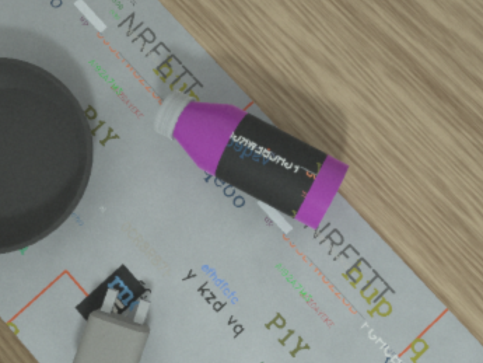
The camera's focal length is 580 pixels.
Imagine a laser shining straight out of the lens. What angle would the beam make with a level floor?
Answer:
83°
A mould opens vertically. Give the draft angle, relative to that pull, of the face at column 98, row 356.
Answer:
90°
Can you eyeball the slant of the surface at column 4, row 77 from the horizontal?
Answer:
47°
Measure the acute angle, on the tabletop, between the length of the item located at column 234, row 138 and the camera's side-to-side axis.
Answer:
28°
